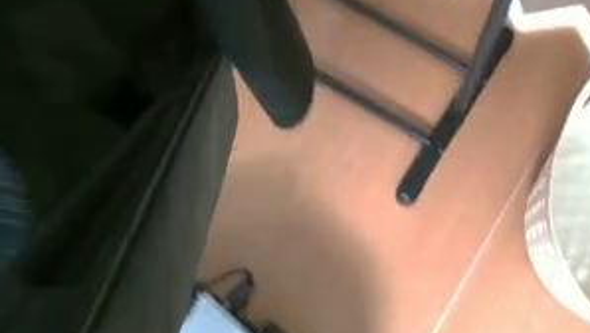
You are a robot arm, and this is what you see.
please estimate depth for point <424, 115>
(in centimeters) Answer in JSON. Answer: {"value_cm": 126.0}
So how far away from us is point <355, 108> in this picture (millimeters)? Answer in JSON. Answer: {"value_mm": 1277}
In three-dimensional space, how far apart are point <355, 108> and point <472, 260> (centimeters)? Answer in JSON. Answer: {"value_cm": 36.9}
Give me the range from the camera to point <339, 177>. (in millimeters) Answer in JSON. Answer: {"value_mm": 1252}
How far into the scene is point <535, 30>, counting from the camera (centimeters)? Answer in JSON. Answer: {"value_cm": 128.8}
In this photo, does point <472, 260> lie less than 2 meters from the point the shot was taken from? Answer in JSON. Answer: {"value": true}
